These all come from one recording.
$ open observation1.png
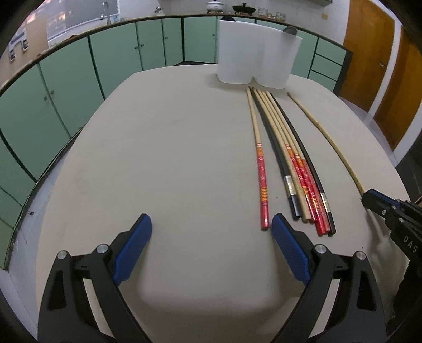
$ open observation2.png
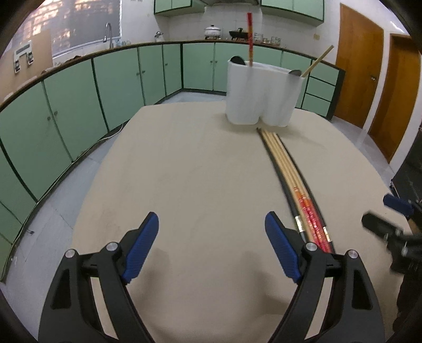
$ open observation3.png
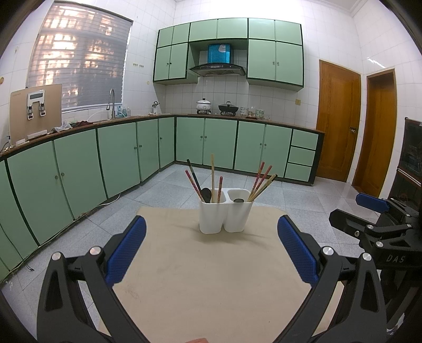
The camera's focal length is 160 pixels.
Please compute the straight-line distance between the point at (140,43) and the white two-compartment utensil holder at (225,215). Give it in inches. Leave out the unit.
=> 106.8
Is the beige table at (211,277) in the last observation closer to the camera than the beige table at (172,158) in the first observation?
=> no
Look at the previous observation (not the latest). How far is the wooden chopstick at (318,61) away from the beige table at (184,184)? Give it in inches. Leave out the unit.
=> 12.6
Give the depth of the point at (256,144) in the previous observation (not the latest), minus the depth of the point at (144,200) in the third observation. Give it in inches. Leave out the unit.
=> -48.7
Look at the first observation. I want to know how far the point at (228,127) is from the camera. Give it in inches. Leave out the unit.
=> 7.2
